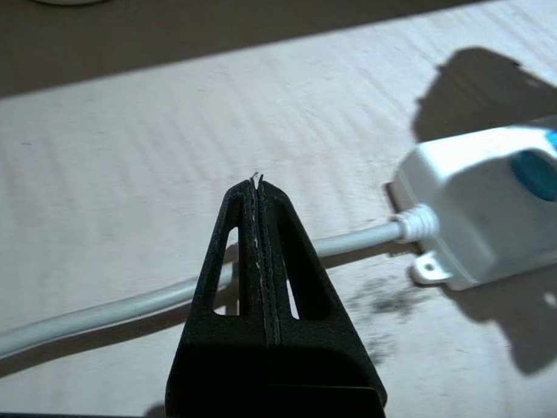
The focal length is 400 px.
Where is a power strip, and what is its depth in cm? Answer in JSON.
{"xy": [510, 182], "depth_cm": 15.4}
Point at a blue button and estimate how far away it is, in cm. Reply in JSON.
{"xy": [535, 173], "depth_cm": 15.3}
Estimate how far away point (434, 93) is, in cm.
22.0
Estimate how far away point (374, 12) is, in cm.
25.5
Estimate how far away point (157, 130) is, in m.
0.207
